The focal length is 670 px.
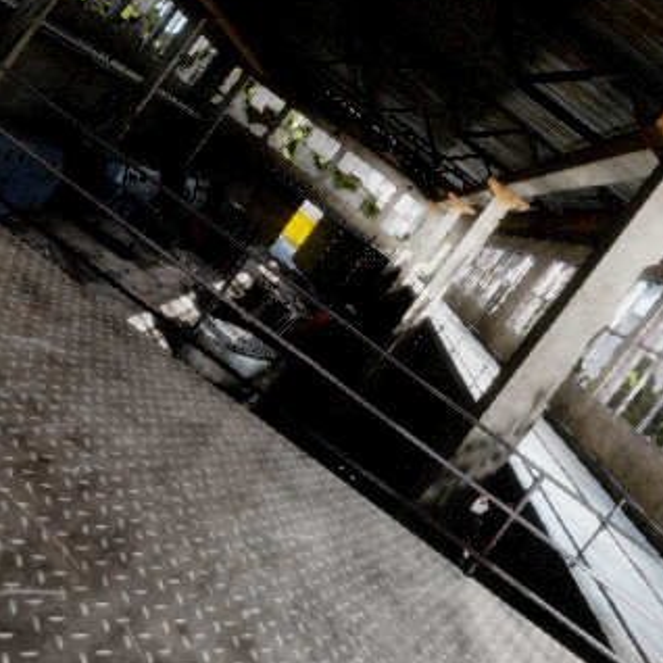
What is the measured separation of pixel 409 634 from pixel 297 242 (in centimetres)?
5113

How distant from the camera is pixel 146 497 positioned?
232 centimetres

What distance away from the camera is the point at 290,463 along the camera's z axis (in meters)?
3.32

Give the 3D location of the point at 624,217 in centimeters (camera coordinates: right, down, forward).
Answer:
(303, -120, 664)

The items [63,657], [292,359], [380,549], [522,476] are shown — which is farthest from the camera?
[292,359]

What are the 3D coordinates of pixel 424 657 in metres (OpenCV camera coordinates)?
(0.35, 1.16, 2.63)

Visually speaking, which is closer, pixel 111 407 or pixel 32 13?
pixel 111 407

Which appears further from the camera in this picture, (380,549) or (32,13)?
(32,13)

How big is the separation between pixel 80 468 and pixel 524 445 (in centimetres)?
744

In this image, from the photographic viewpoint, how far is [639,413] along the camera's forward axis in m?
64.7

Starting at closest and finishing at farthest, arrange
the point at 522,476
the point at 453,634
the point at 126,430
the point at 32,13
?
the point at 126,430 → the point at 453,634 → the point at 522,476 → the point at 32,13

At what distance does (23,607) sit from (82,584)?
186 mm

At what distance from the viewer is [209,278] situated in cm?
2409

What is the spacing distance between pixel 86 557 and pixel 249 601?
55cm

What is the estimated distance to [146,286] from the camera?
18631 millimetres

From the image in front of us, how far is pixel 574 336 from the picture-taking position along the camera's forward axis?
6.64m

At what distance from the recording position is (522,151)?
19353 millimetres

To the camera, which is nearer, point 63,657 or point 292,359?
point 63,657

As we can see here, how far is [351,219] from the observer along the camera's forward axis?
38.5 meters

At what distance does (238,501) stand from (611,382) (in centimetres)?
1095

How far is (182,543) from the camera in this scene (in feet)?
7.33

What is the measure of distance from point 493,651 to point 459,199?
75.8 feet

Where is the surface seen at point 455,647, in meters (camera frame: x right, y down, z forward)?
(0.51, 1.23, 2.86)
